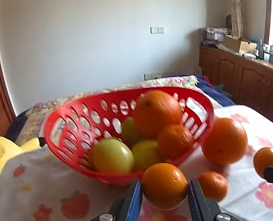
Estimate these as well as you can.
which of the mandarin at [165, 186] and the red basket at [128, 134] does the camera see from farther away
red basket
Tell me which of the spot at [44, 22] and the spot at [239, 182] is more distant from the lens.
spot at [44, 22]
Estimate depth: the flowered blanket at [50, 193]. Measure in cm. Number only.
23.9
